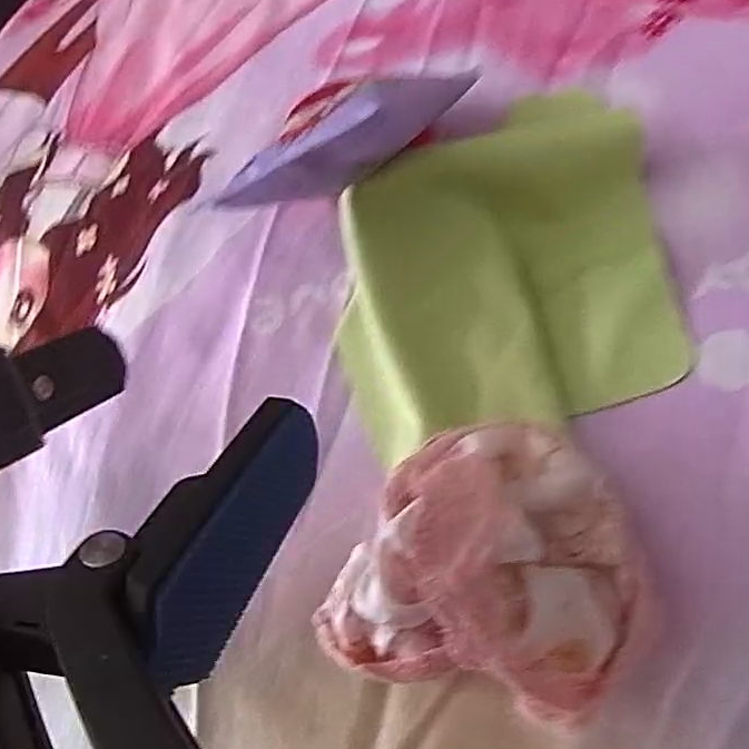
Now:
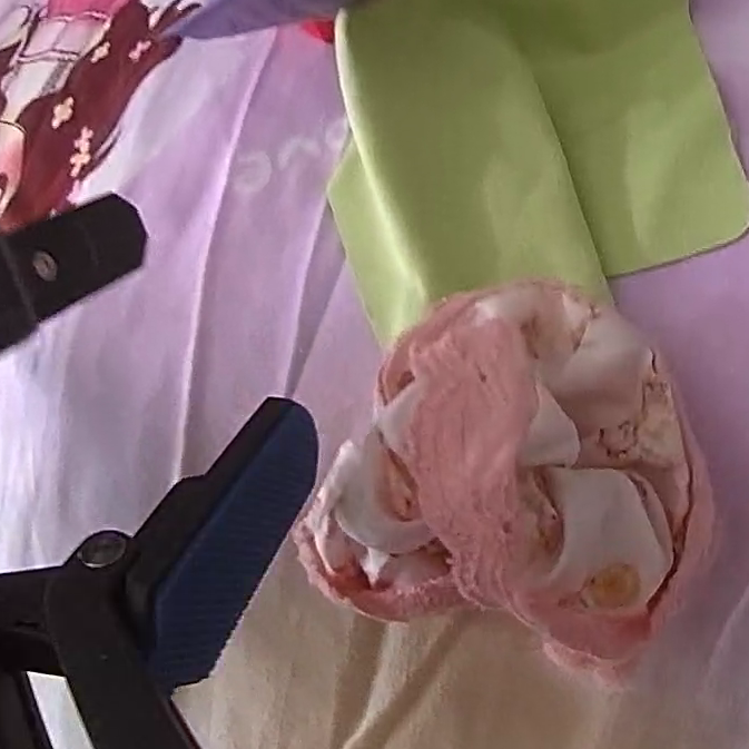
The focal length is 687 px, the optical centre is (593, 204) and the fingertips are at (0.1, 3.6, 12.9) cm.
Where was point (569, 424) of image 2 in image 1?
[535, 533]
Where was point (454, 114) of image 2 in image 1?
[442, 276]
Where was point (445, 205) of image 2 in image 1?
[435, 354]
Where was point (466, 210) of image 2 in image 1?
[453, 359]
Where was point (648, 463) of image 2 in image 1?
[598, 563]
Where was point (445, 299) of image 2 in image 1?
[437, 435]
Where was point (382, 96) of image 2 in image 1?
[381, 259]
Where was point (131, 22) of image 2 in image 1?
[149, 161]
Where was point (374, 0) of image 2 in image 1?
[375, 178]
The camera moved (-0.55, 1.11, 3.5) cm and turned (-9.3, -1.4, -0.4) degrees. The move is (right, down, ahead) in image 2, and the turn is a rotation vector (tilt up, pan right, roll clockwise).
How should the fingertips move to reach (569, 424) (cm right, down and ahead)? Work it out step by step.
Match in image 1: (535, 533)
Lens distortion: too large to triangulate
Estimated depth ≈ 9.9 cm
Right of the camera = (x − centre x) × depth ÷ focal length = (569 − 593) × 9.9 ÷ 687 = -0.3 cm
Down from the camera = (y − centre y) × depth ÷ focal length = (424 − 204) × 9.9 ÷ 687 = 3.2 cm
Offset = (right, down, depth) − fingertips = (-0.3, 3.2, 9.9) − (0.1, 3.6, 12.9) = (-0.4, -0.4, -3.0) cm
Would closing now pinch that exact spot? maybe
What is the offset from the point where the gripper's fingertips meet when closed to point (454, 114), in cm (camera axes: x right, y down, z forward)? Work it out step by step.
Match in image 1: (442, 276)
Lens distortion: too large to triangulate
Estimated depth ≈ 16.1 cm
Right of the camera = (x − centre x) × depth ÷ focal length = (454 − 593) × 16.1 ÷ 687 = -3.3 cm
Down from the camera = (y − centre y) × depth ÷ focal length = (114 − 204) × 16.1 ÷ 687 = -2.1 cm
Offset = (right, down, depth) − fingertips = (-3.3, -2.1, 16.1) − (0.1, 3.6, 12.9) = (-3.4, -5.7, 3.2) cm
Would closing now pinch that exact spot? no
